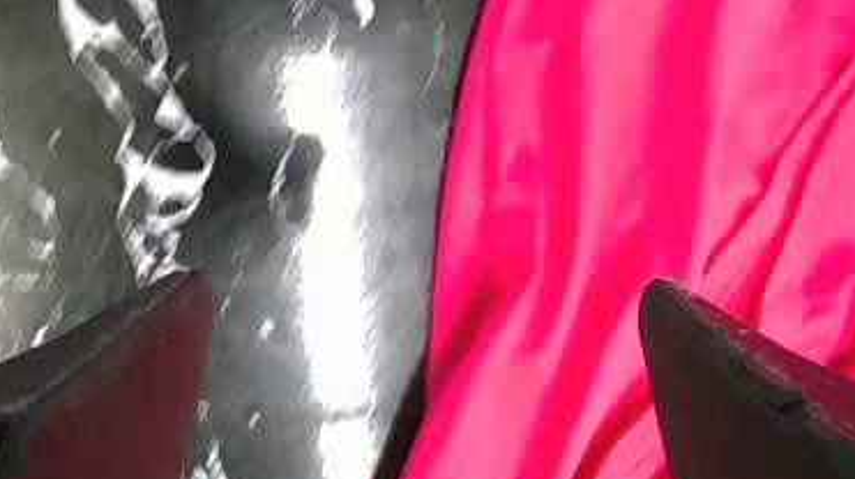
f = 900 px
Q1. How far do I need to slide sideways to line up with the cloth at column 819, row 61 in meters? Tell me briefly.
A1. Just about 0.141 meters right.

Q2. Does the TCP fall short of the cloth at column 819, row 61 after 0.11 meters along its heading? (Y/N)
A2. Y.

